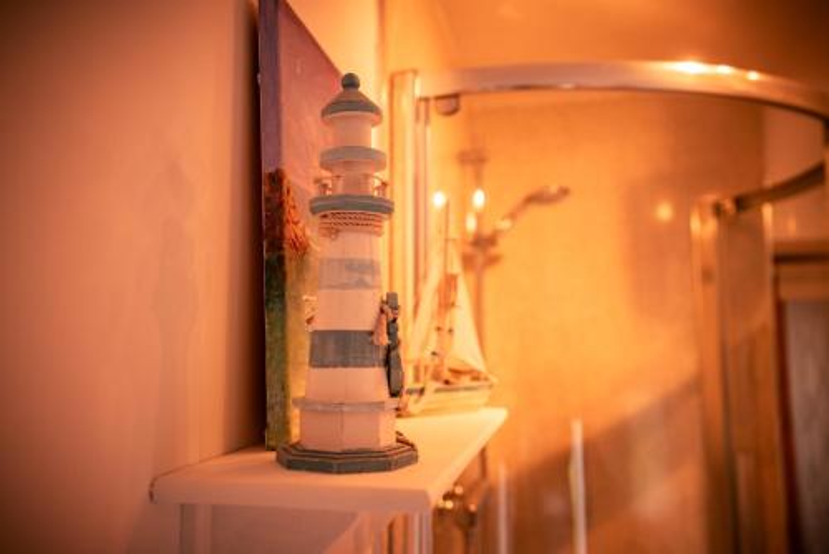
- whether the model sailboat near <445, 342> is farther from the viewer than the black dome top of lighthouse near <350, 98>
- Yes
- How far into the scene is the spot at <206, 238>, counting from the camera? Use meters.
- The camera is separated from the spot at <206, 238> by 0.60 metres.
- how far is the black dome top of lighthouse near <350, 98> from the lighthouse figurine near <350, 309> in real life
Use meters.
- The black dome top of lighthouse near <350, 98> lies at a distance from the lighthouse figurine near <350, 309> of about 0.16 metres.
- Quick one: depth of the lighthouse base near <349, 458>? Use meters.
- In this image, the depth of the lighthouse base near <349, 458> is roughly 0.56 metres.
